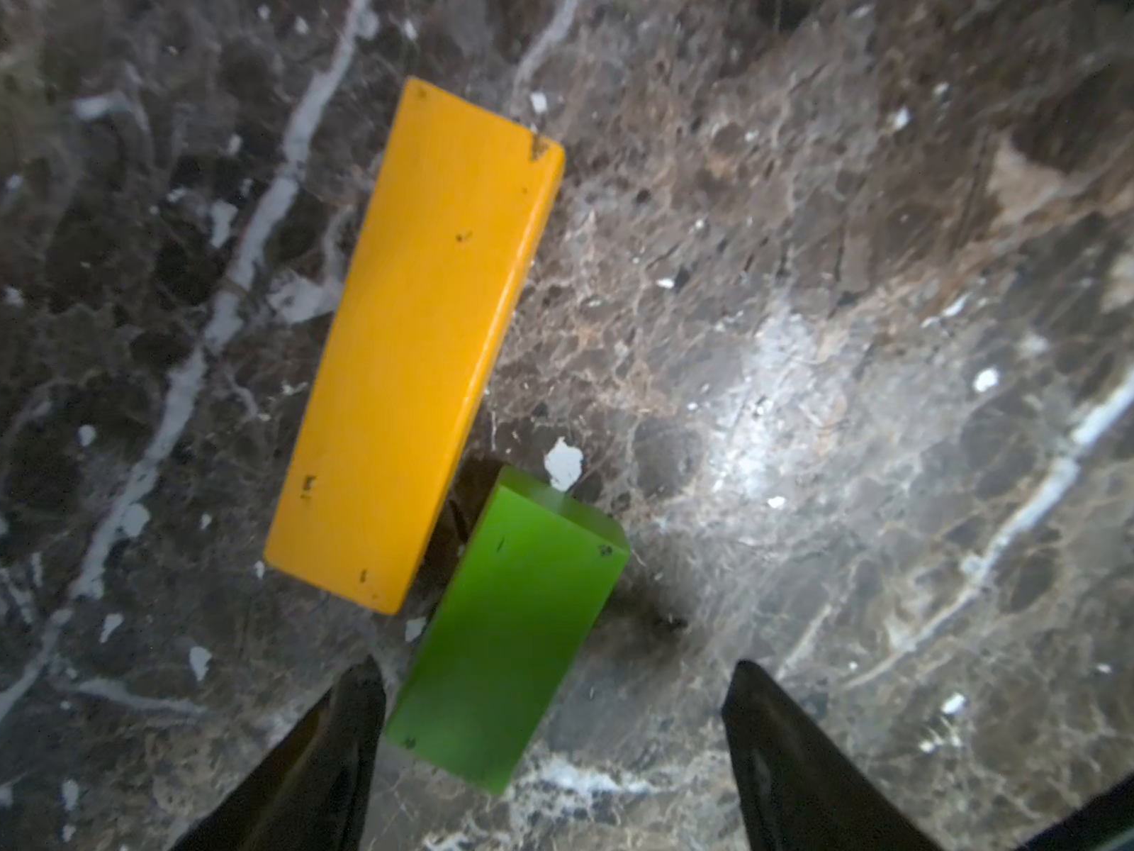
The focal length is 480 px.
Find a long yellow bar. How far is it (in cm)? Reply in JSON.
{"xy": [459, 205], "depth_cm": 8.4}
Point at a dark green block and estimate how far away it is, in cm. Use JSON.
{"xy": [544, 557], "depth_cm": 9.3}
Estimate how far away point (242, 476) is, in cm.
10.9
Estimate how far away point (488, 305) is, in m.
0.086
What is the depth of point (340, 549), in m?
0.095
